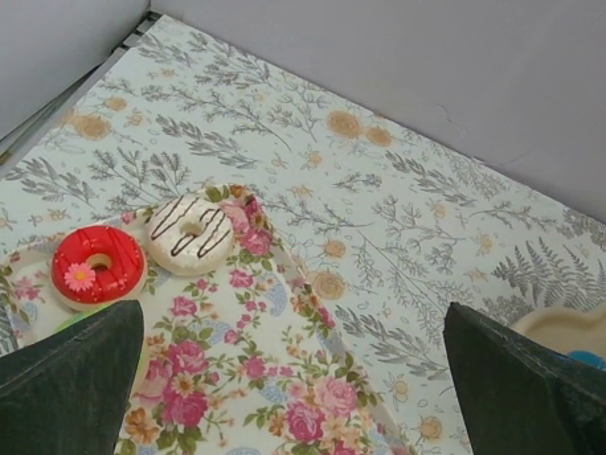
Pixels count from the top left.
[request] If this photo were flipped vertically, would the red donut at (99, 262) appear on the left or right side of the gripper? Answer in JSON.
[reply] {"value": "left"}
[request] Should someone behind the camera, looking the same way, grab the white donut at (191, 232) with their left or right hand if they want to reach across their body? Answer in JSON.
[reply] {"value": "right"}
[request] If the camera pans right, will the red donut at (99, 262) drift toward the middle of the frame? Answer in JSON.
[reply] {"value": "no"}
